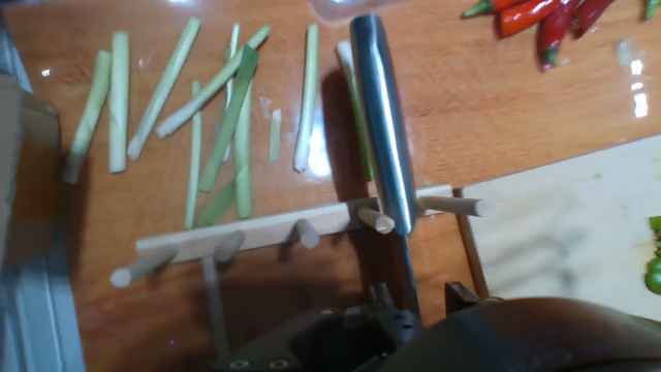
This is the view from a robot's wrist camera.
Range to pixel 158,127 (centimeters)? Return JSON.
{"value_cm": 31.9}
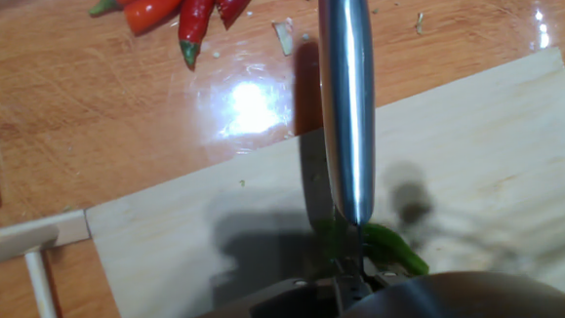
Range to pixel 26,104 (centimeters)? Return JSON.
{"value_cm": 29.2}
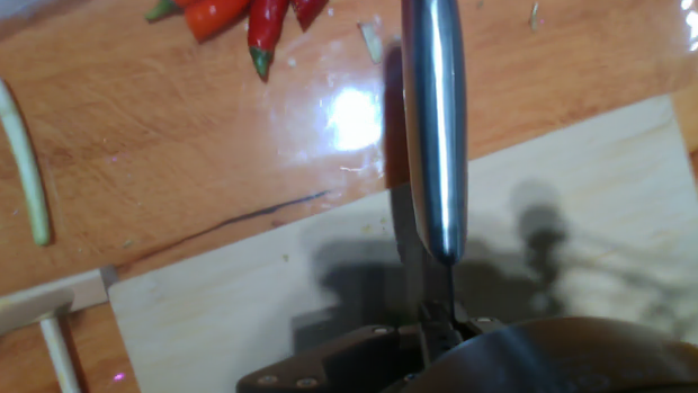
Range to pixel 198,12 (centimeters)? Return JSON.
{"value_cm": 28.4}
